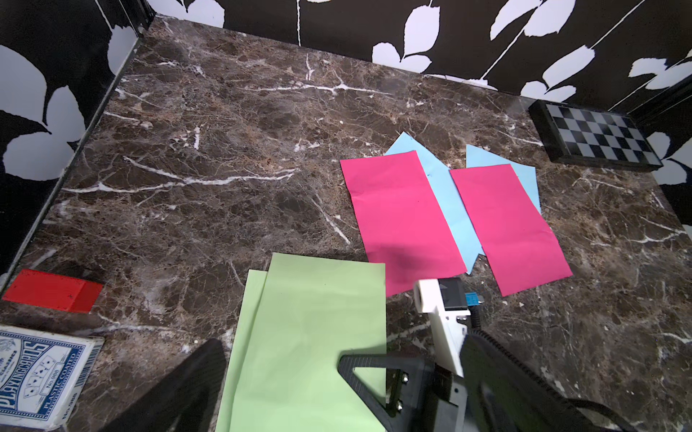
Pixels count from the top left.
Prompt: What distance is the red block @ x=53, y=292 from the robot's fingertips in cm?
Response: Approximately 31.2 cm

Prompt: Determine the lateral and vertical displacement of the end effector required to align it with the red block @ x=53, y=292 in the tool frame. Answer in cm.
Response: 27.8 cm left / 8.5 cm down

